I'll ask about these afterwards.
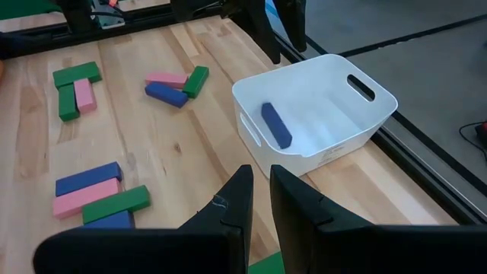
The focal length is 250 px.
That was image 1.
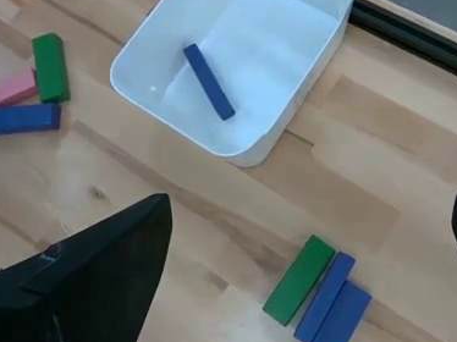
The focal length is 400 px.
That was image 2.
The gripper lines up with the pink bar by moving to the left.
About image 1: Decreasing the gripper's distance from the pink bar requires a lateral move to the left.
